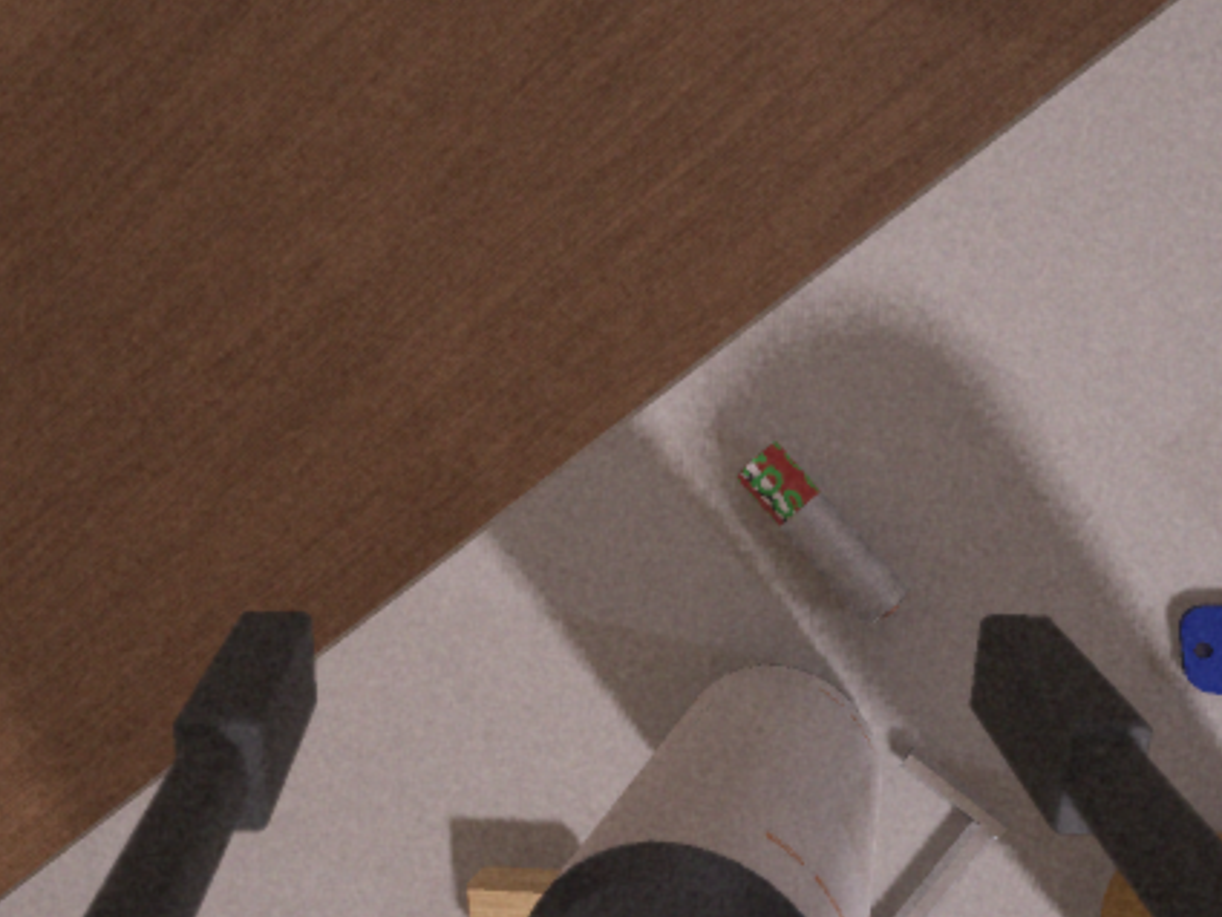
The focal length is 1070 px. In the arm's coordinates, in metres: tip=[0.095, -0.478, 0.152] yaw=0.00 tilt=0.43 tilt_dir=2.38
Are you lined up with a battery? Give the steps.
Battery: at (822, 534)
Spot straight below the gripper: (794, 529)
Gap right in the picture: about 0.007 m
Gap up in the picture: about -0.001 m
Picture right, in the arm's axes = (cos(yaw), sin(yaw)) = (cos(0.00), sin(0.00)) = (1.000, 0.000)
Picture up, in the arm's axes = (-sin(yaw), cos(yaw)) = (0.000, 1.000)
Move = gap right * picture right + gap up * picture up = 0.007 * (1.000, 0.000) + (-0.001) * (0.000, 1.000) = (0.007, -0.001) m
Target = tip + move = (0.095, -0.478) + (0.007, -0.001) = (0.102, -0.479) m
Distance to move = sqrt(0.007^2 + (-0.001)^2) = 0.007 m
Lined up (within 0.02 m)? 0.007 < 0.02, so yes
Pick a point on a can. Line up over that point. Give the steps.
Can: at (713, 909)
Spot straight below the gripper: (794, 529)
Gap right in the picture: about 0.002 m
Gap up in the picture: about -0.044 m
Picture right, in the arm's axes = (cos(yaw), sin(yaw)) = (cos(0.00), sin(0.00)) = (1.000, 0.000)
Picture up, in the arm's axes = (-sin(yaw), cos(yaw)) = (0.000, 1.000)
Move = gap right * picture right + gap up * picture up = 0.002 * (1.000, 0.000) + (-0.044) * (0.000, 1.000) = (0.002, -0.044) m
Target = tip + move = (0.095, -0.478) + (0.002, -0.044) = (0.097, -0.522) m
Distance to move = sqrt(0.002^2 + (-0.044)^2) = 0.044 m
Lined up already (within 0.02 m)? 0.044 >= 0.02, so no
